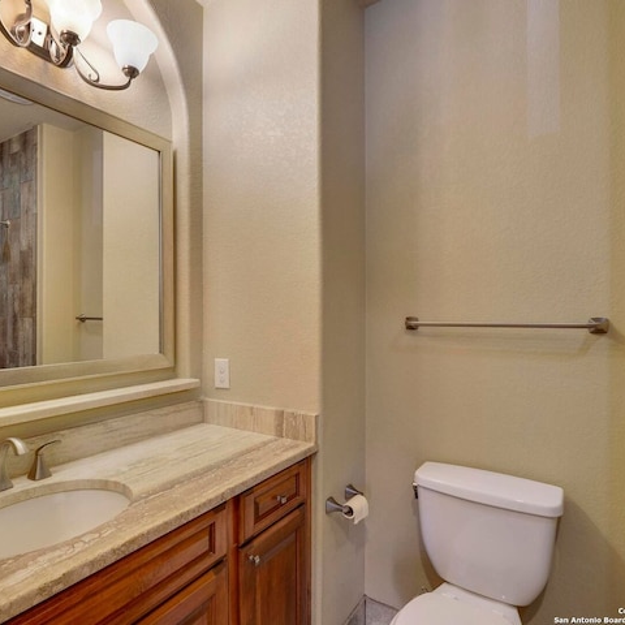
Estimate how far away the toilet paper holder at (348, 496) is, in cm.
159.4
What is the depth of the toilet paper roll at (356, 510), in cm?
160.3
